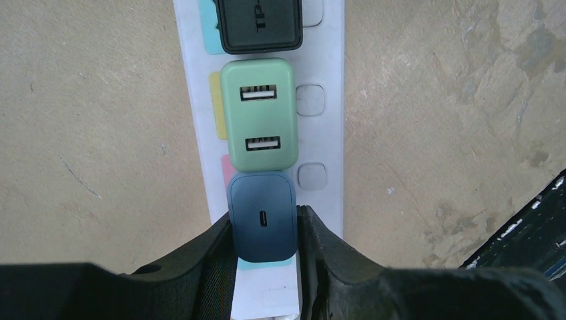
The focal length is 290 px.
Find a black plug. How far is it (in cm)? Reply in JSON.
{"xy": [260, 23], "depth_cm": 9.0}
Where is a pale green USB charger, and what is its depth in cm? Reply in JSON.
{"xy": [256, 80], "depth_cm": 10.9}
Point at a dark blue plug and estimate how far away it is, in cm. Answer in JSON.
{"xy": [262, 201], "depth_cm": 12.4}
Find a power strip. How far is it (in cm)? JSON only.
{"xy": [265, 291], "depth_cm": 18.5}
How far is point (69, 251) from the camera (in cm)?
19.8
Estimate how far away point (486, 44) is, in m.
0.171
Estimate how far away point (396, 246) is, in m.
0.219
